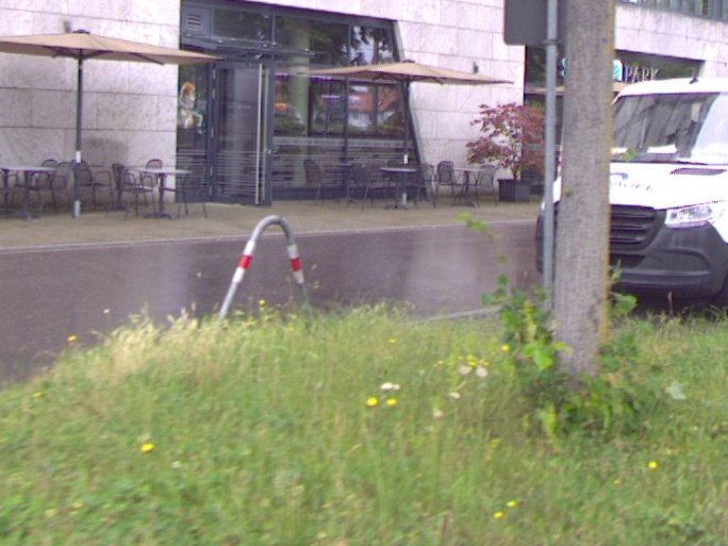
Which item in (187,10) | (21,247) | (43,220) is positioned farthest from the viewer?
(187,10)

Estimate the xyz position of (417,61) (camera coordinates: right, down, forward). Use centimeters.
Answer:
(104, -399, 2044)

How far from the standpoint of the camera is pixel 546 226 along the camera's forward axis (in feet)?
33.8

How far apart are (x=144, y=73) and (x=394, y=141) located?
6491mm

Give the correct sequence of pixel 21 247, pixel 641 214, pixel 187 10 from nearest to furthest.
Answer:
1. pixel 641 214
2. pixel 21 247
3. pixel 187 10

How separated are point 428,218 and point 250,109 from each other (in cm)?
555

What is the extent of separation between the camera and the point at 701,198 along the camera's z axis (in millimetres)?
9427

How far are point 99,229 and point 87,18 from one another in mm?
4637

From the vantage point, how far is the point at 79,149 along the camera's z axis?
685 inches

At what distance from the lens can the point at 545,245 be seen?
10330mm

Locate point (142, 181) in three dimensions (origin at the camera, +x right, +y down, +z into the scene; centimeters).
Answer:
(-391, -155, 1833)

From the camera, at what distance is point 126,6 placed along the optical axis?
17.6 meters

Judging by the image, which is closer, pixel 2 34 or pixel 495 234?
pixel 495 234

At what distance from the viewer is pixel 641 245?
9514mm

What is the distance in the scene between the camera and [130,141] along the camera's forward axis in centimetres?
1806

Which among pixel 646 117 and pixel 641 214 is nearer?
pixel 641 214

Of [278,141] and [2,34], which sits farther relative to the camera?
[278,141]

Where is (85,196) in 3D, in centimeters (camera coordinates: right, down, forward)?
(-472, -124, 1757)

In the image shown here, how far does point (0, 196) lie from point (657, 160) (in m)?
10.6

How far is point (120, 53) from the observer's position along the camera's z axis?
56.2 ft

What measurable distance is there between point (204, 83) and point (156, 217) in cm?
451

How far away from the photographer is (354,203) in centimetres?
2009

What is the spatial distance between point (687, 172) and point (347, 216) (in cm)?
858
